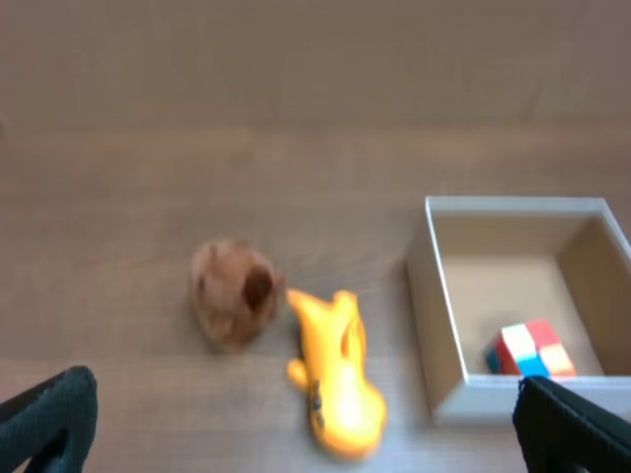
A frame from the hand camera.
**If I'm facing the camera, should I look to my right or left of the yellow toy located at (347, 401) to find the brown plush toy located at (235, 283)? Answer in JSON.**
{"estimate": "right"}

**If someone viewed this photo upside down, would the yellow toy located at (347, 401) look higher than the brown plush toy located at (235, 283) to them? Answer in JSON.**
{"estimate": "yes"}

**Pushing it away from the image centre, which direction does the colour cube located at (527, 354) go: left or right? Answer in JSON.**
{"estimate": "right"}

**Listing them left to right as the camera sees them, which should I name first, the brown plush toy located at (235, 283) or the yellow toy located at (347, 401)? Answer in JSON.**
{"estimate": "the brown plush toy"}

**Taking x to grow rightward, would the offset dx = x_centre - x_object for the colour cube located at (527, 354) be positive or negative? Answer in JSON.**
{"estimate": "negative"}

